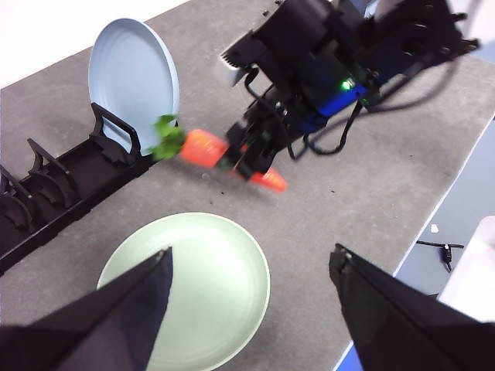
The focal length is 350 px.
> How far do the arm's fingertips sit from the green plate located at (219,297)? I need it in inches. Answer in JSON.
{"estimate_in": 12.4}
